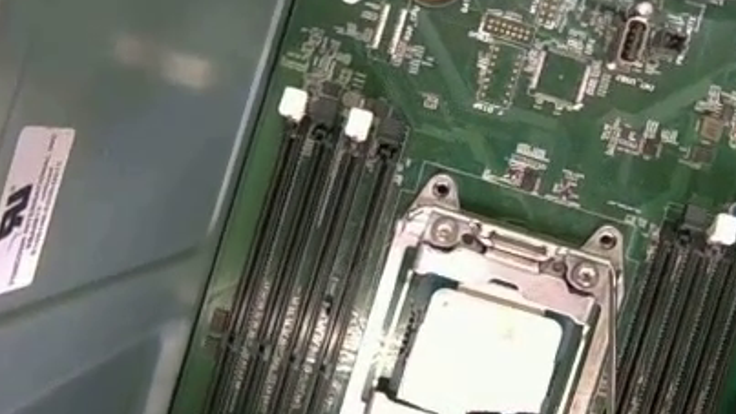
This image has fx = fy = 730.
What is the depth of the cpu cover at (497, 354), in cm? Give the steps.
True size ≈ 7.6 cm
Edges: (370, 318), (598, 384)
Size in pixels = √((598 − 370)² + (384 − 318)²) = 237 px
Depth = focal length × true size ÷ size in pixels = 730 × 7.6 ÷ 237 = 23.4 cm
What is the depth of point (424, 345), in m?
0.225
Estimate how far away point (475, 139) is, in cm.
23.3
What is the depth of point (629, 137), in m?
0.233
